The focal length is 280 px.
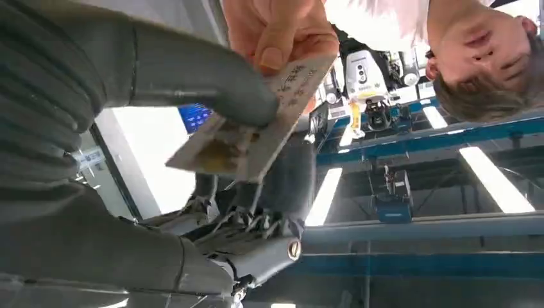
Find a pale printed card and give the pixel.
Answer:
(256, 137)

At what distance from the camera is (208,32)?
4.586 ft
